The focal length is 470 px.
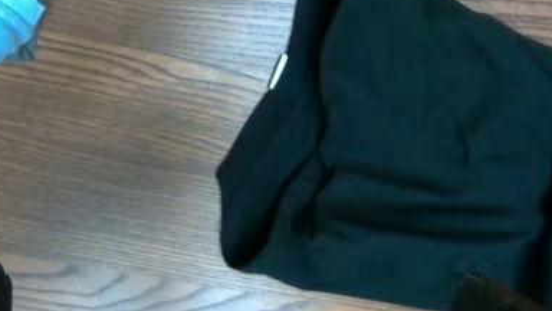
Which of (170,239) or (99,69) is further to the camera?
(170,239)

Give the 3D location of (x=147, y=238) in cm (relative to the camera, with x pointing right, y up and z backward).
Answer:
(-9.4, -6.0, -33.8)

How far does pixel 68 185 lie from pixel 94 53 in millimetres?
94

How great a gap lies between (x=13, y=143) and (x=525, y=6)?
37.9 centimetres

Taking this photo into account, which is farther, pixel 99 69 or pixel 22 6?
pixel 99 69

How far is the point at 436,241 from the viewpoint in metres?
0.353

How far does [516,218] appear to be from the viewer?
1.212 ft

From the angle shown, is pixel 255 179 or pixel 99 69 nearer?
pixel 99 69

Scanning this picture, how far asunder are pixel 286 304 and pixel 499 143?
0.198 meters

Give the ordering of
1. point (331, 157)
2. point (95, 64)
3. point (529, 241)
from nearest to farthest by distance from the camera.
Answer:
1. point (95, 64)
2. point (331, 157)
3. point (529, 241)

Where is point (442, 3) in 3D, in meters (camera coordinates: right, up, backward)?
(0.112, 0.103, -0.321)

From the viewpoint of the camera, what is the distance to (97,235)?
331 mm

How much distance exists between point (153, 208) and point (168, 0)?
0.146 metres

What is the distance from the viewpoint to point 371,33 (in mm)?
315

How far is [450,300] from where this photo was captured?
1.245 feet

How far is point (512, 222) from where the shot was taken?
0.369 meters

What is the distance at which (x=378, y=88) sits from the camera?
32.5 centimetres

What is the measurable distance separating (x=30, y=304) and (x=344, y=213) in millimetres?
238

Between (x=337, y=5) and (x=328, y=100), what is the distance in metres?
0.065

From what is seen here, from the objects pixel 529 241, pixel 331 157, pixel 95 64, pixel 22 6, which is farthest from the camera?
pixel 529 241

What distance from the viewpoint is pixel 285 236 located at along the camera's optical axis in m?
0.341

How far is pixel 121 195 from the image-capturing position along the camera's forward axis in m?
0.328

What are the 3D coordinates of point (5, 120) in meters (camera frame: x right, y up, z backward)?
(-0.185, 0.024, -0.301)
